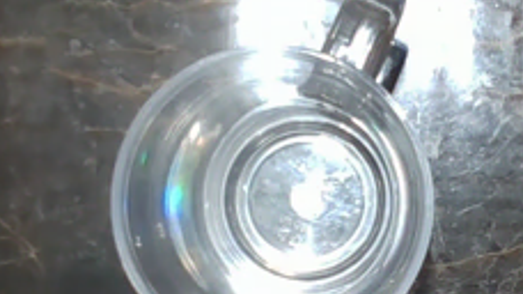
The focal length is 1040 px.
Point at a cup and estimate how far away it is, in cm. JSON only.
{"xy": [271, 184], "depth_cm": 42.1}
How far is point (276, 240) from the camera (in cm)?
42.1
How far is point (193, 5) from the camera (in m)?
0.421
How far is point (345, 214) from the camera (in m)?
0.421
